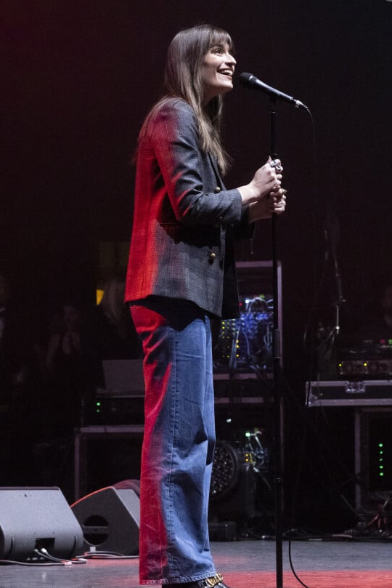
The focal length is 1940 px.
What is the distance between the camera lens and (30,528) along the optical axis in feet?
24.6

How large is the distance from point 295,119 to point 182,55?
25.2 ft

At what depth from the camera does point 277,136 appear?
12.6 meters

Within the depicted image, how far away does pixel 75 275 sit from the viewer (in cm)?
1291

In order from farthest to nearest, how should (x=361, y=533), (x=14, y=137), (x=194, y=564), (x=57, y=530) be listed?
(x=14, y=137), (x=361, y=533), (x=57, y=530), (x=194, y=564)

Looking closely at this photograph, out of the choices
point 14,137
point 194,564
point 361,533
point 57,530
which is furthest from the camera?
point 14,137

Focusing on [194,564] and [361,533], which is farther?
[361,533]

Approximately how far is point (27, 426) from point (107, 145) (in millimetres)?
1971

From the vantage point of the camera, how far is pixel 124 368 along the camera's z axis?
11525 millimetres

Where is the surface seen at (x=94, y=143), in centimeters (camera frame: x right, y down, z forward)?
(-68, -101, 1297)

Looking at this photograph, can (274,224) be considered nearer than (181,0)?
Yes

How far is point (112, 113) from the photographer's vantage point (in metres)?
12.9

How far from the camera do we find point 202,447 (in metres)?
4.77

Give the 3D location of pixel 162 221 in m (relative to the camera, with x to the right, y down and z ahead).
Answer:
(-0.08, -0.18, 4.82)

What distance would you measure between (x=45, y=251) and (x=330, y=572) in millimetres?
6457

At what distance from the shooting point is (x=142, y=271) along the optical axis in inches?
190

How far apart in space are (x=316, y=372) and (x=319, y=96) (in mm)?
1915

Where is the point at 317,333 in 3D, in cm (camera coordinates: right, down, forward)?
(76, 24, 1210)

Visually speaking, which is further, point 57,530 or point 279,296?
point 279,296

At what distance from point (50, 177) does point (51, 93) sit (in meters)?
0.56

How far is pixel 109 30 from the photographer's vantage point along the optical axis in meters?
12.6

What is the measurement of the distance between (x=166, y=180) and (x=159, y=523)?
840mm

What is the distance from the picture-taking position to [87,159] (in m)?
13.0
